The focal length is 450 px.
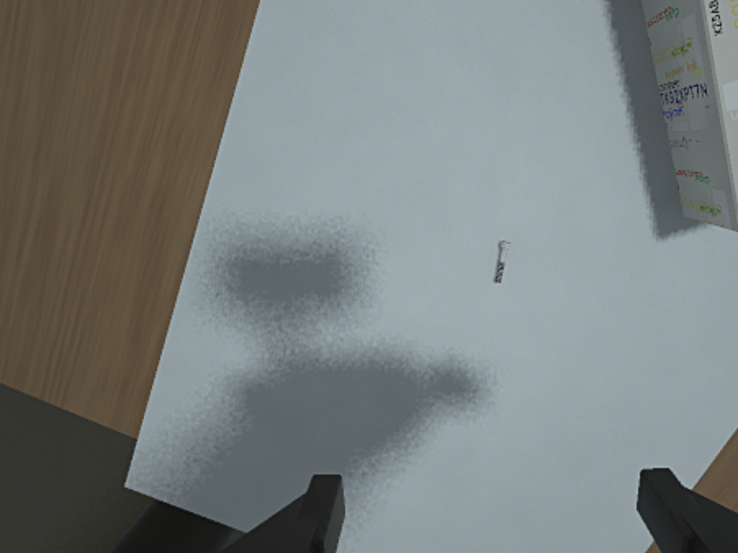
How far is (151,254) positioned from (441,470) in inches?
7.56

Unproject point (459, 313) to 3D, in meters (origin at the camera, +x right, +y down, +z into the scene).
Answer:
(0.046, 0.019, 0.225)

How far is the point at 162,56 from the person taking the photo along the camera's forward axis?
0.217m

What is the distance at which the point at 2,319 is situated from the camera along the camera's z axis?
272mm

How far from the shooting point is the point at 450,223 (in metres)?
0.214

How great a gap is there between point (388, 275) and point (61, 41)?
180mm

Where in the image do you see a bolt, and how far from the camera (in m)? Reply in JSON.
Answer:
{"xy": [503, 259], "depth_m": 0.210}

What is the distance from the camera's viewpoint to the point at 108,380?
0.272m

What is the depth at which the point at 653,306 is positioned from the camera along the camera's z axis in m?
0.207

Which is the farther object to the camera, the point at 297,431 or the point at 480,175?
the point at 297,431

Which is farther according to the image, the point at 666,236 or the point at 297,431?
the point at 297,431

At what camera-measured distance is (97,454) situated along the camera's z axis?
650mm

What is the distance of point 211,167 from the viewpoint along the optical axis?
227 mm

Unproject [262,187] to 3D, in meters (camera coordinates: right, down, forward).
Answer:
(-0.049, -0.042, 0.225)

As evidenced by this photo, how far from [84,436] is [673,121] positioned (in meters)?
0.762

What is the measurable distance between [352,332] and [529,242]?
0.329ft

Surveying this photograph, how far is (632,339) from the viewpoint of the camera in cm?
21.3
